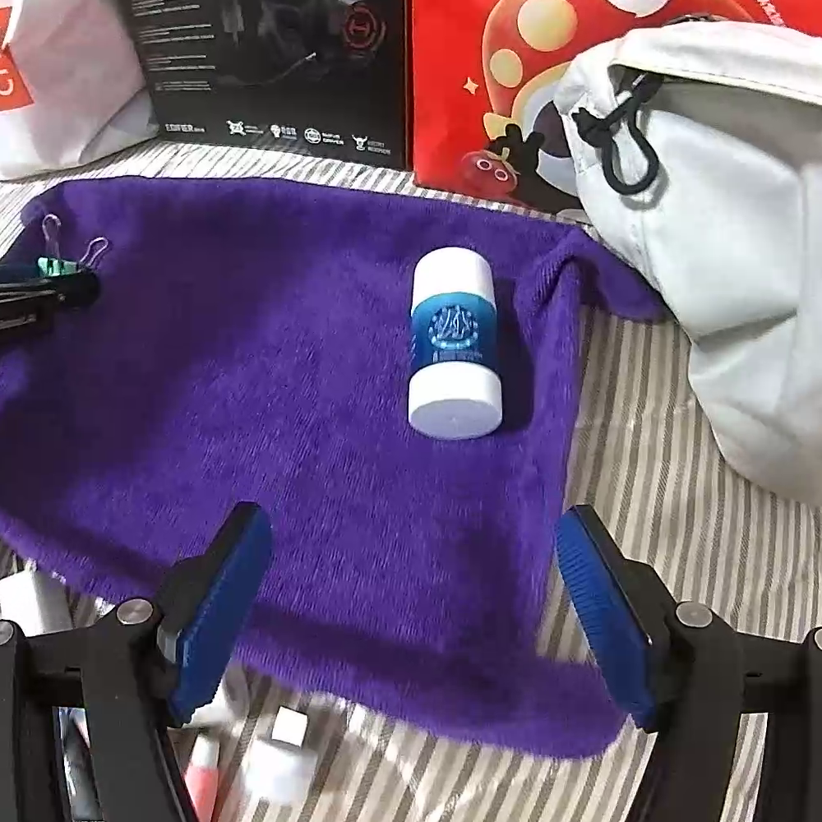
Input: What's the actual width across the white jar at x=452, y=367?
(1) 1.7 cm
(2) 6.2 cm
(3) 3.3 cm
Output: 3
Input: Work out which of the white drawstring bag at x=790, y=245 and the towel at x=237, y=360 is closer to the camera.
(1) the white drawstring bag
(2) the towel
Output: 1
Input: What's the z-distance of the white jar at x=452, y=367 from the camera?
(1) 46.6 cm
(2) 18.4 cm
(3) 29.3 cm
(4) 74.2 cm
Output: 2
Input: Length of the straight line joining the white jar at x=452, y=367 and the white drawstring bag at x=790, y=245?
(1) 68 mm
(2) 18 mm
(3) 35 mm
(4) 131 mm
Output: 4
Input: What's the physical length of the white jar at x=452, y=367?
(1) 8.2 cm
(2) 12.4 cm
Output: 1
